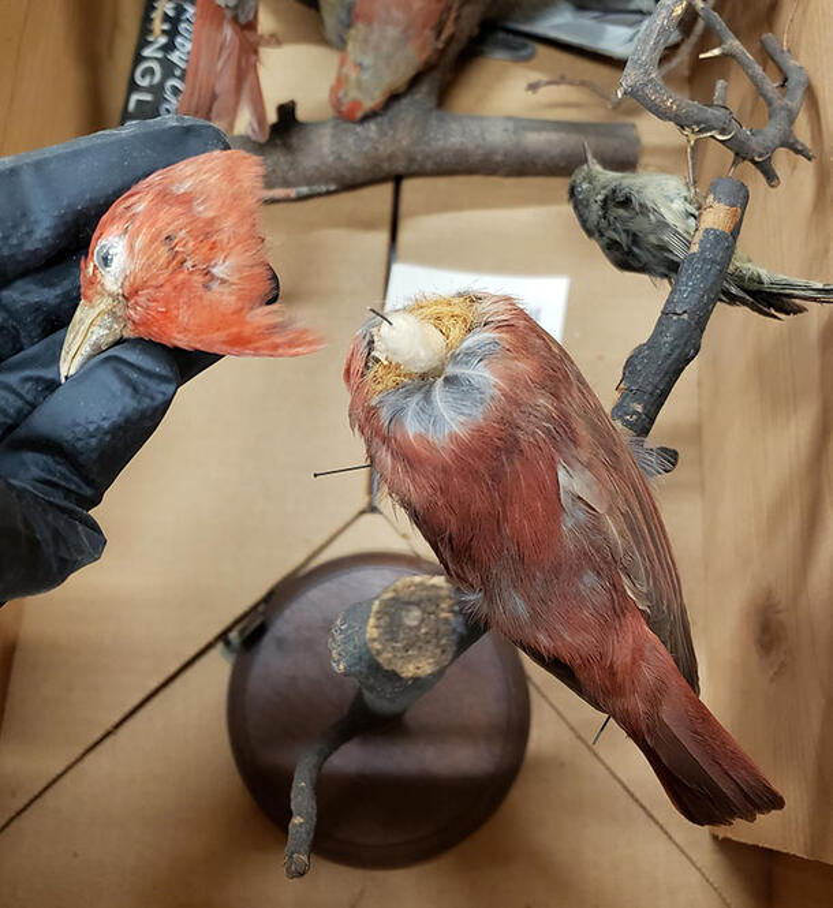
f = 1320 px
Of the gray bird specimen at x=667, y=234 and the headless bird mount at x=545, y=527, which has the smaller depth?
Looks like the headless bird mount.
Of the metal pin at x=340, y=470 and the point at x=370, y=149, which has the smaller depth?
Looks like the metal pin at x=340, y=470.
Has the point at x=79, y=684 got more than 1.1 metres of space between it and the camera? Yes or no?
no
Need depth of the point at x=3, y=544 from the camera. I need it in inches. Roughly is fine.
About 12 inches from the camera.
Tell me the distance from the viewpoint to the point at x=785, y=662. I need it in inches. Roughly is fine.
Close to 16 inches.
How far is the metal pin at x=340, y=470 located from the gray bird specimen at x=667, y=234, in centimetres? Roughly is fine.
About 15 centimetres, straight-line.
